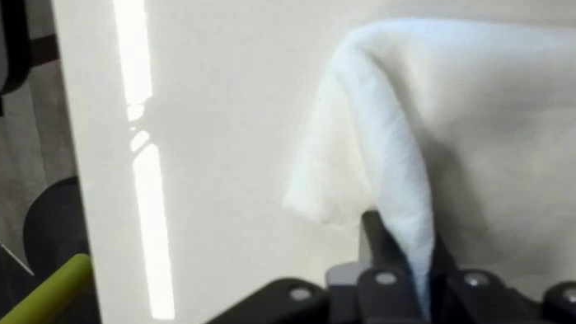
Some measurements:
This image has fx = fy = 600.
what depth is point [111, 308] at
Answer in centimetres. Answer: around 22.1 cm
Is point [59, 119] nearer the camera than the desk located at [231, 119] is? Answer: nope
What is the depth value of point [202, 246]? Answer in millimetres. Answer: around 200 mm
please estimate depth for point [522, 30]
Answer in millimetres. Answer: around 151 mm
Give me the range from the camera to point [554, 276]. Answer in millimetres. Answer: around 173 mm
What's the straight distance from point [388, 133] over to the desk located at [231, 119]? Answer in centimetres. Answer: around 4.9 cm
